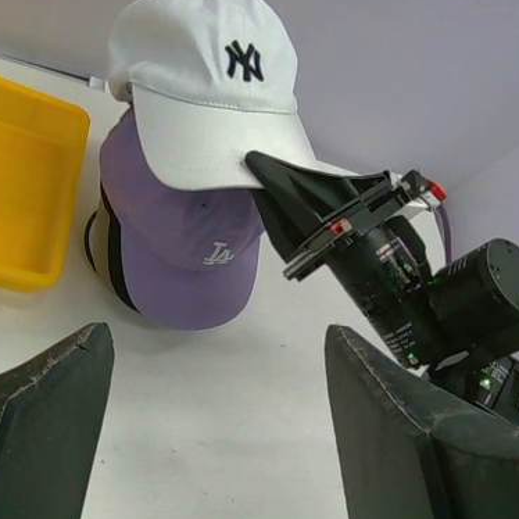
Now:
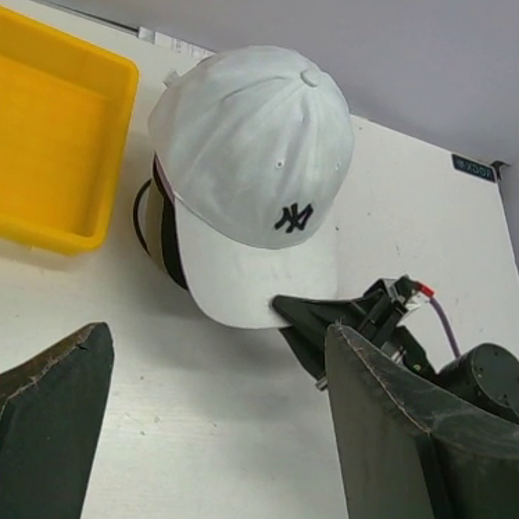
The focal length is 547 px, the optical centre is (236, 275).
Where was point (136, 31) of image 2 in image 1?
[87, 80]
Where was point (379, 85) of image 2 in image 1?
[319, 124]
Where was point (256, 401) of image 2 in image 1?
[213, 426]
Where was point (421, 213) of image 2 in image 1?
hidden
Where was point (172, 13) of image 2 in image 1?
hidden
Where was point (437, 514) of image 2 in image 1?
on the gripper
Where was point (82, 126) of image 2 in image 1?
[36, 170]
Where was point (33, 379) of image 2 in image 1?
on the gripper
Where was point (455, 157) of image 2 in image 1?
hidden
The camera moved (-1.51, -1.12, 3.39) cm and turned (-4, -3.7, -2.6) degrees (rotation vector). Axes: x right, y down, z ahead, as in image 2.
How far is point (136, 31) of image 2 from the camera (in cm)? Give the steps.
Same point in image 1: (87, 80)
Lens distortion: small
Without the rotation = (87, 80) rotated by (4, 3.7, 2.6) degrees = (131, 33)
Disparity in x = 131 − 136 = -5 px, too small to triangulate
Depth ≈ 74.7 cm
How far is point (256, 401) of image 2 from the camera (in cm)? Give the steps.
Same point in image 1: (213, 426)
Lens distortion: small
Without the rotation = (213, 426) rotated by (4, 3.7, 2.6) degrees = (243, 385)
Disparity in y = 385 − 401 = -16 px
Pixels from centre = 385 − 275 = 110 px
Depth = (focal length × move down − pixels from centre × move ahead) ÷ disparity = (547 × (-1.12) − 110 × 3.39) ÷ (-16) = (-612.64 − 372.9) ÷ (-16) = -985.54 ÷ (-16) = 61.6 cm
